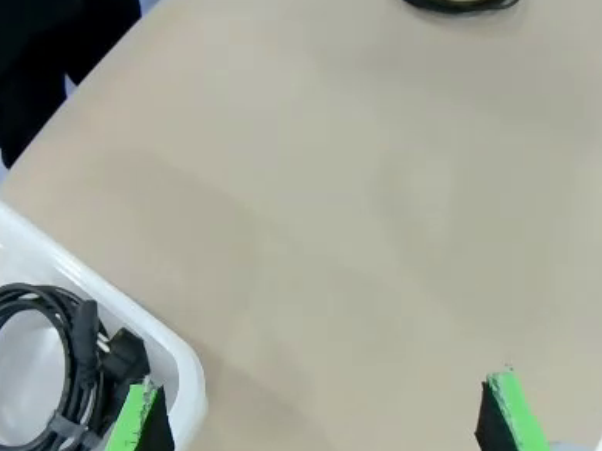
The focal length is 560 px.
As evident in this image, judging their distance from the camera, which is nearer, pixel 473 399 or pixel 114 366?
pixel 114 366

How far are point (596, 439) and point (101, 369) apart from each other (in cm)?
37.8

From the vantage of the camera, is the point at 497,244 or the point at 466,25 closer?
the point at 497,244

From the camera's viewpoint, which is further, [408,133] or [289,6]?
[289,6]

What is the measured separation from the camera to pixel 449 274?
0.442 m

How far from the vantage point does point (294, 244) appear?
46.4 centimetres

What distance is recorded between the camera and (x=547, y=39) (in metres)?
0.538

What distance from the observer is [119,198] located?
49.9cm

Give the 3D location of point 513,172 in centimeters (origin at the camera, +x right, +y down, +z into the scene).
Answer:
(18.9, -4.9, 47.5)

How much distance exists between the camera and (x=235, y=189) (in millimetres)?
492

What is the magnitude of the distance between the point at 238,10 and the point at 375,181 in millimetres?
263

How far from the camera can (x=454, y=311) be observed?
42.9 centimetres

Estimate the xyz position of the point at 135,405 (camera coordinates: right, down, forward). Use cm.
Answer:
(-4.1, 4.3, 12.7)

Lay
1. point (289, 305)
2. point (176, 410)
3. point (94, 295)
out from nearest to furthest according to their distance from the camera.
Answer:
1. point (176, 410)
2. point (94, 295)
3. point (289, 305)

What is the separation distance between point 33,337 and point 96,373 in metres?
0.123

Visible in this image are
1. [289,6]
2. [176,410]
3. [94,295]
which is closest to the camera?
[176,410]

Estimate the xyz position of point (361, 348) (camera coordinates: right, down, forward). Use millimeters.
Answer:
(47, 95, 424)

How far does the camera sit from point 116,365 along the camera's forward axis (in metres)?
0.373

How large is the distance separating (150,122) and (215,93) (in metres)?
0.070

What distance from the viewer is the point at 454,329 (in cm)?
42.3

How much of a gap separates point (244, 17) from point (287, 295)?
1.039 feet

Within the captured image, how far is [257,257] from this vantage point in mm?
463

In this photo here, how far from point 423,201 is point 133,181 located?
0.864 ft
